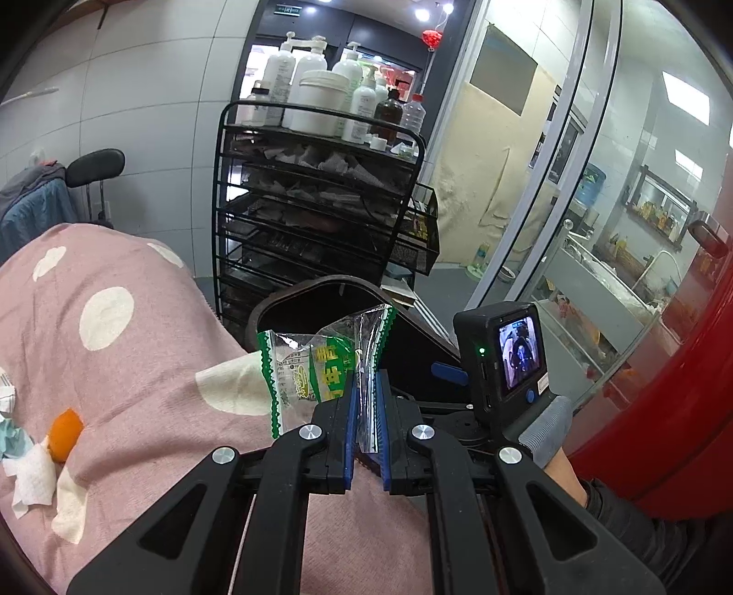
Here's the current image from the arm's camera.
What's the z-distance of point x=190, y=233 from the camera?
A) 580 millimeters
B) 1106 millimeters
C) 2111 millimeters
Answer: B)
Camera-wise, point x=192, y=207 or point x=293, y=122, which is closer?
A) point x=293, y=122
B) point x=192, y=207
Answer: A)
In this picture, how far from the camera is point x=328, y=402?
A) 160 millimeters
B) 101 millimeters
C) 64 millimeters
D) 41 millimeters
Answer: B)
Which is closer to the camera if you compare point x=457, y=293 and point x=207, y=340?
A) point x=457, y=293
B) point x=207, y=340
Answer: B)
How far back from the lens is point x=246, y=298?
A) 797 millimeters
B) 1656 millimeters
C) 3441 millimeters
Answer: A)
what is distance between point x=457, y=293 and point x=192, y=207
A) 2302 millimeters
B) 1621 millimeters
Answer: B)
